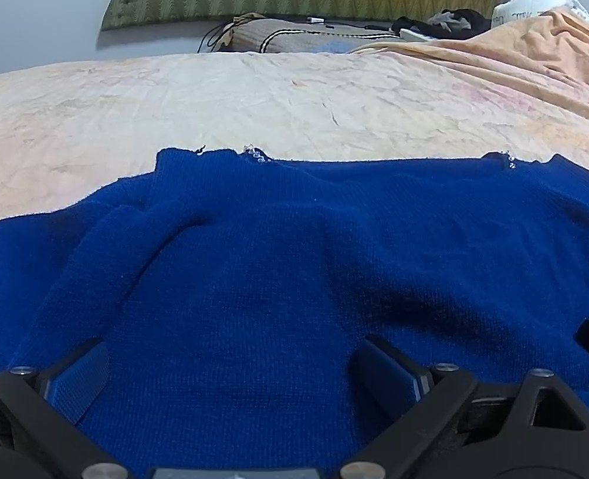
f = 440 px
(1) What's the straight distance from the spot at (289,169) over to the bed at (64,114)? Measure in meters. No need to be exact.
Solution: 0.26m
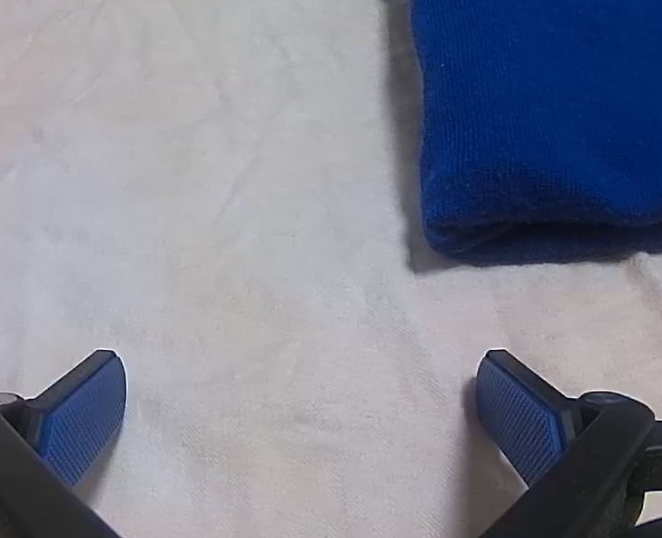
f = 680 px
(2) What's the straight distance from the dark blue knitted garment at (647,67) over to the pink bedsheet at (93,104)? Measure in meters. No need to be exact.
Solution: 0.22m
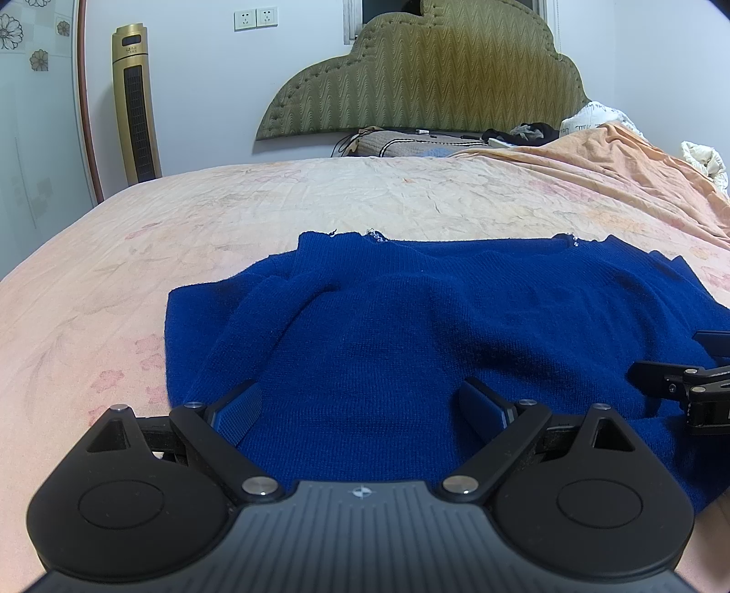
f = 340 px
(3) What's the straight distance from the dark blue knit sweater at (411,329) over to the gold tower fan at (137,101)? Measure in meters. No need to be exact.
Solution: 1.18m
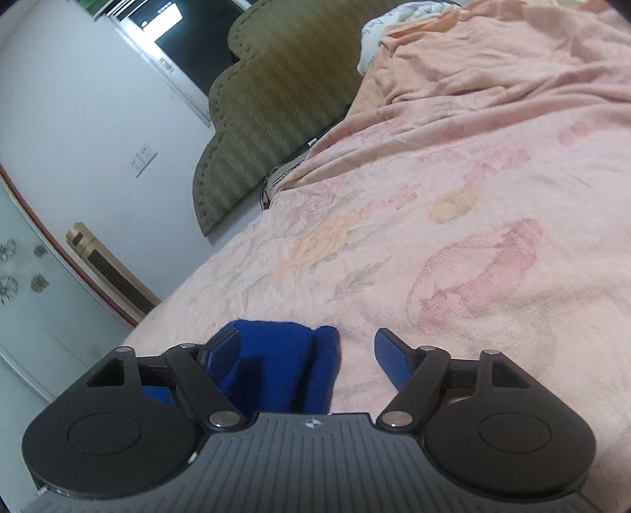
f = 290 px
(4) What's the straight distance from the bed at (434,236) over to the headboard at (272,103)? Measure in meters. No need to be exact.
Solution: 1.30m
